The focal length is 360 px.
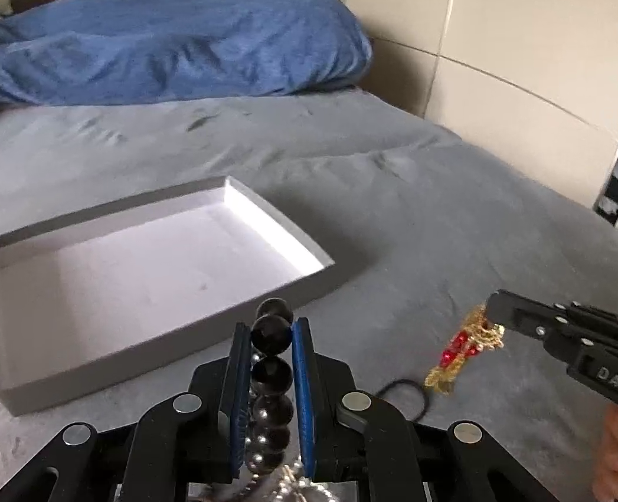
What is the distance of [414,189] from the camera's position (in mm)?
567

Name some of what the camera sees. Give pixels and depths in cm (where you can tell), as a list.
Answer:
- tray (96, 373): 19.9 cm
- black bead bracelet (271, 373)

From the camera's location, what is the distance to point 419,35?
1451mm

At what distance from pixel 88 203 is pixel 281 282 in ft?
0.889

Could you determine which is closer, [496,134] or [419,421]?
[419,421]

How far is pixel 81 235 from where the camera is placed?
0.326 meters

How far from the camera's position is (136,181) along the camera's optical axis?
45.5cm

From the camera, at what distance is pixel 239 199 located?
417 mm

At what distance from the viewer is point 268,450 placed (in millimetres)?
115

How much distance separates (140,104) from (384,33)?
1.406 metres

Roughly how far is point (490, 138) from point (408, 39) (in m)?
0.650

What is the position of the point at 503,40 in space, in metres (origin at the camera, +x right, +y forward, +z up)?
(0.792, 1.108, 0.814)

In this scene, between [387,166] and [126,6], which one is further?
[126,6]

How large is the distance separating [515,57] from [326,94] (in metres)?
0.802

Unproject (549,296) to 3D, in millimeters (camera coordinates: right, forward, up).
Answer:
(310, 391, -59)

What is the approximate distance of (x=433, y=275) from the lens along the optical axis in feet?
1.285

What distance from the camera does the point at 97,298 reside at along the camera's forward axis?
27.9 centimetres
